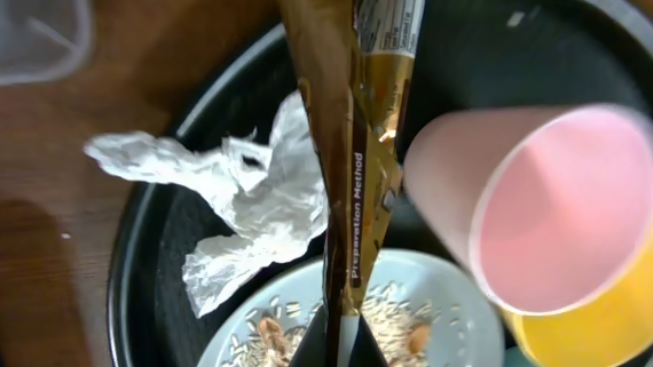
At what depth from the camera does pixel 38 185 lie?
170mm

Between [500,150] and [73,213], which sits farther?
[73,213]

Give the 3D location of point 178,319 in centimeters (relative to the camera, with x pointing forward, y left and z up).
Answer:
(19.7, 7.8, -7.2)

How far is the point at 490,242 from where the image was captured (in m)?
0.168

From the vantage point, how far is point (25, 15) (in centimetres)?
15.0

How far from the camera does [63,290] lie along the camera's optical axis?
18.5cm

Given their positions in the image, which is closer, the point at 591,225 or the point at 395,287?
the point at 591,225

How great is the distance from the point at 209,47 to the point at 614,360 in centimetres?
28.1

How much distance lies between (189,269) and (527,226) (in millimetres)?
158

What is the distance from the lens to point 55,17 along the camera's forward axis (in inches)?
5.99

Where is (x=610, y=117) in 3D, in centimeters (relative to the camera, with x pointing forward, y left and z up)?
(11.7, -9.3, 2.2)

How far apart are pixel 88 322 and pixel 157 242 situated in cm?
5.8

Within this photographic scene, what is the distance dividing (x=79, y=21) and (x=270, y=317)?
162mm

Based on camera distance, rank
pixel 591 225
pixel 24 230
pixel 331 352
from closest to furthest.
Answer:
pixel 331 352
pixel 591 225
pixel 24 230

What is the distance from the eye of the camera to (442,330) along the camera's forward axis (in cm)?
23.1

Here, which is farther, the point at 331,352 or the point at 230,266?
the point at 230,266

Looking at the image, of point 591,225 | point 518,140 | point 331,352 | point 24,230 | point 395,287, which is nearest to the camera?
point 331,352

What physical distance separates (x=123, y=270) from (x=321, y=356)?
0.439 ft

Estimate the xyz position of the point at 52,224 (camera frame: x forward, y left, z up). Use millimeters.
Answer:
(176, 127, -19)

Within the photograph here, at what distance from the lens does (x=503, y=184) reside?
0.187m

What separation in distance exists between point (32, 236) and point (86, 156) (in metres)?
0.046

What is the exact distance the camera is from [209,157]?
0.154m

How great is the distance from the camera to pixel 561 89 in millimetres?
206
